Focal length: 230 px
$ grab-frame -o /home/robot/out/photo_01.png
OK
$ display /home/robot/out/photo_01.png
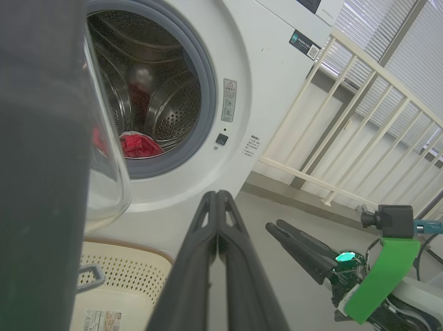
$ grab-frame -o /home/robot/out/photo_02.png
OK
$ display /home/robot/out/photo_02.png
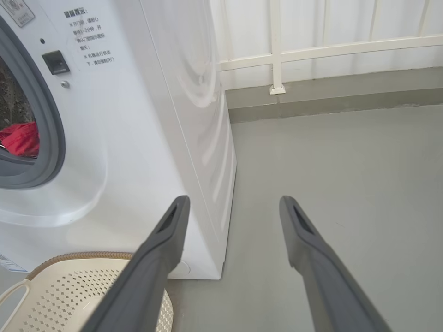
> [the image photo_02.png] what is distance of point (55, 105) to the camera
Point (55, 105) sits about 0.9 feet away.
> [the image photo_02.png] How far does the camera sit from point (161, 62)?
It's 0.9 feet away.
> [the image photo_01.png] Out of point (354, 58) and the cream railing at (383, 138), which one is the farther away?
It's the cream railing at (383, 138).
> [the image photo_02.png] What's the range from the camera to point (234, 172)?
Estimated at 2.4 feet.
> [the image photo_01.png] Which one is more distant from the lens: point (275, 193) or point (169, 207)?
Point (275, 193) lies farther out.
